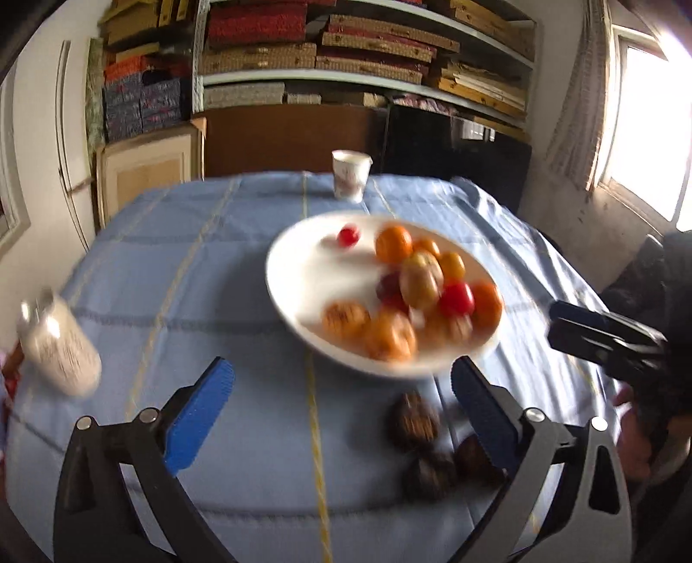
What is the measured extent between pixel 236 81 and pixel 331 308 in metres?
1.292

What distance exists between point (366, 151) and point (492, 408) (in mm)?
1329

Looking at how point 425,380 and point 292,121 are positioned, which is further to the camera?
point 292,121

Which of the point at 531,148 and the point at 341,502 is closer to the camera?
the point at 341,502

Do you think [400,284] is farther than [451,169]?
No

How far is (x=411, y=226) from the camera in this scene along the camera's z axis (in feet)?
1.198

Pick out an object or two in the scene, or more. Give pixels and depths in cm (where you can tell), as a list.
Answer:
- can (59,347)
- bowl (294,264): 29.0 cm
- small red fruit (348,236): 33.8 cm
- cup (350,176): 45.1 cm
- tabletop (195,269): 29.5 cm

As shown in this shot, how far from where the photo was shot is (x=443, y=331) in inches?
8.43

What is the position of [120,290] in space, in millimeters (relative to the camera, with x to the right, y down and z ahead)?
(-275, 6, 246)

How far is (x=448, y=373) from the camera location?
0.222 metres

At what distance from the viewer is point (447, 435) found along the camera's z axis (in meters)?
0.176

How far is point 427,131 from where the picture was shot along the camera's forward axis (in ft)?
3.595

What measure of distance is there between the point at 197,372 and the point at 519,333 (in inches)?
13.72

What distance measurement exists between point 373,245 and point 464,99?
1.361 metres

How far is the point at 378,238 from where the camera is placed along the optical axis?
1.034ft

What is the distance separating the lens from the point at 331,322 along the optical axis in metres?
0.214

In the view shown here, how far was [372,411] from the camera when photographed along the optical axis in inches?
7.53

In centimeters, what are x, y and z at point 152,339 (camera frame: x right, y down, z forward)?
(-18.6, 5.3, 20.9)
